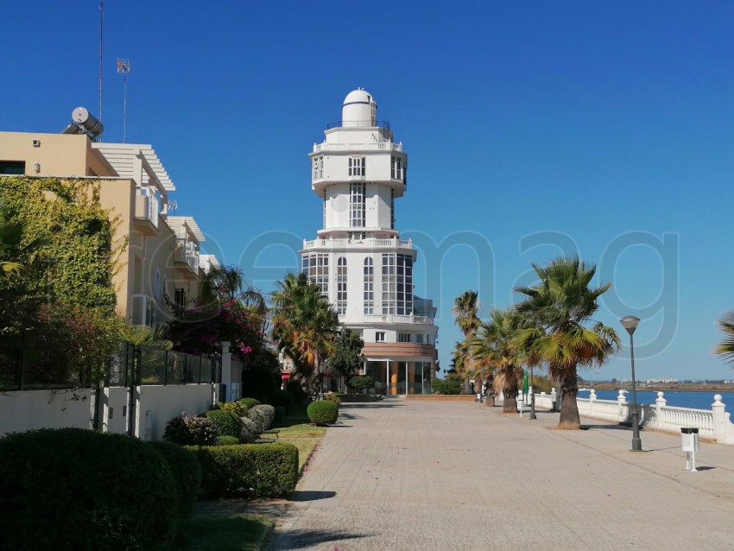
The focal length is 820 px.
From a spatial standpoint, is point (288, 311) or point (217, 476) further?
point (288, 311)

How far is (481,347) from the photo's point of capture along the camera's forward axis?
49.6m

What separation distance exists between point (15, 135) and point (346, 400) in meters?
45.3

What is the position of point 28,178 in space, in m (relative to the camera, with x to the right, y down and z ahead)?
(-10.17, -2.91, 24.55)

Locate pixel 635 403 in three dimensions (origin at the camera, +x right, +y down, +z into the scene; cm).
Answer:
(773, 370, 2359)

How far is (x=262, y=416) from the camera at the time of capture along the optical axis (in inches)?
1110

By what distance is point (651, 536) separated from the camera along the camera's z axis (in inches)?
406

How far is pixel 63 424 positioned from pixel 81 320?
1.58m

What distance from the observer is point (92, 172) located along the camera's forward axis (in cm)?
2902

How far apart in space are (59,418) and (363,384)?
6106cm

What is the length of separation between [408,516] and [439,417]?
106 ft

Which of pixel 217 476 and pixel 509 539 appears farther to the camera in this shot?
pixel 217 476

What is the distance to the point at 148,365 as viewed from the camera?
17.2 metres

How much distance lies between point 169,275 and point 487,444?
1663 centimetres

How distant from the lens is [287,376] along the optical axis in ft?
243

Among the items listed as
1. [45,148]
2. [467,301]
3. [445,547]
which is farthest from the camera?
[467,301]

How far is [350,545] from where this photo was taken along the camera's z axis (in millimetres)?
9492

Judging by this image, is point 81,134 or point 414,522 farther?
point 81,134

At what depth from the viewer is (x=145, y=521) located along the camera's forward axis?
21.3ft

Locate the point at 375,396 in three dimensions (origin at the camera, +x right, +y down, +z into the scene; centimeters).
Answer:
(72, 1071, 7225)

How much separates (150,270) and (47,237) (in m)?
18.1

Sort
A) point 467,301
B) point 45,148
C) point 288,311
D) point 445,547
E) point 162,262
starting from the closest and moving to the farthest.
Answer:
1. point 445,547
2. point 45,148
3. point 162,262
4. point 288,311
5. point 467,301

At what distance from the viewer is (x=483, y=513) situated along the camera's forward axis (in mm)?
12000
